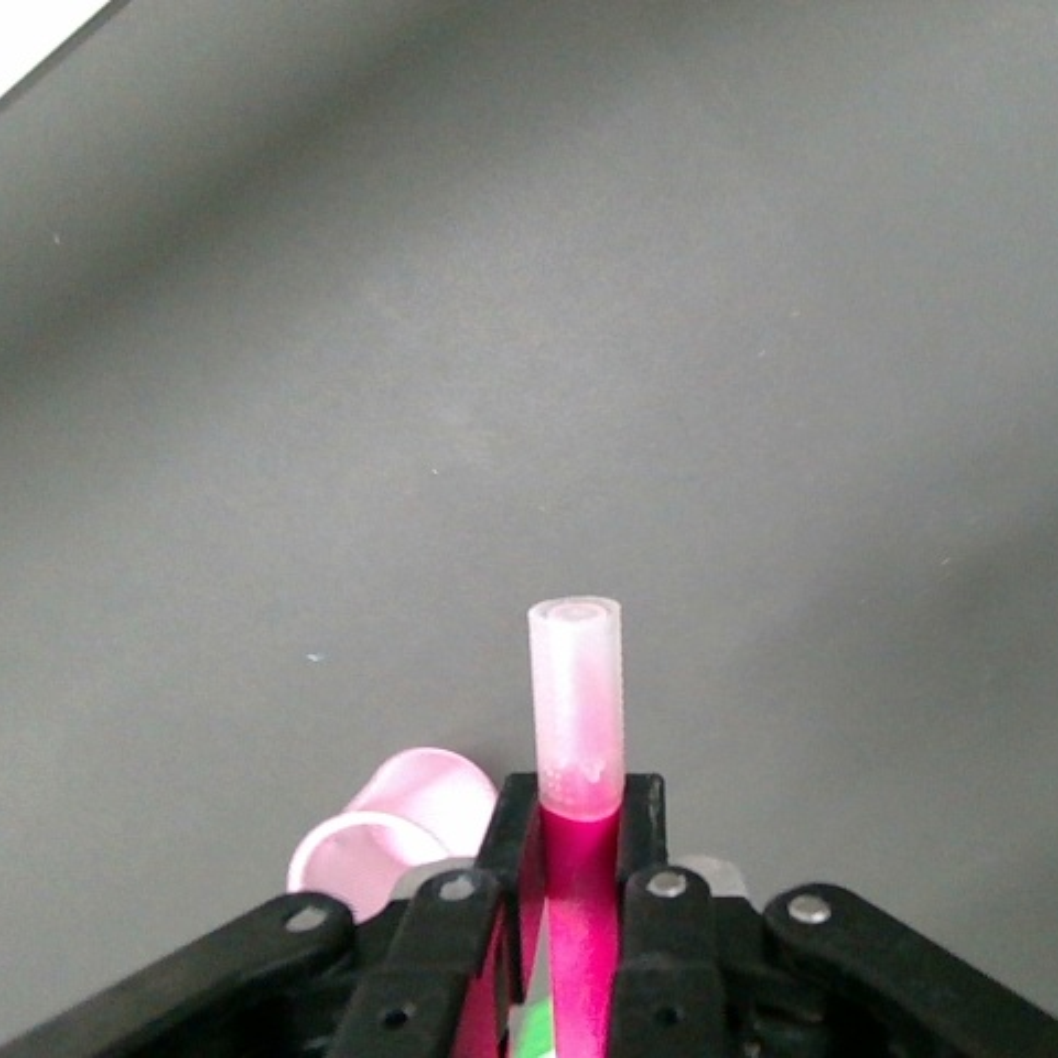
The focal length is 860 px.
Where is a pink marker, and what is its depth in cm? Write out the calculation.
Location: (576, 633)
Opposite edges: (545, 828), (616, 826)
Size in pixels = √((616 − 545)² + (828 − 826)²) = 71 px
True size ≈ 1.2 cm
Depth = focal length × true size ÷ size in pixels = 860 × 1.2 ÷ 71 = 14.5 cm
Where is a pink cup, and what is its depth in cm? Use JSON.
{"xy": [424, 805], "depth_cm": 46.2}
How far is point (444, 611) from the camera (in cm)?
50.8
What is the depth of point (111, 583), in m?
0.52
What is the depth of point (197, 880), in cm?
54.6
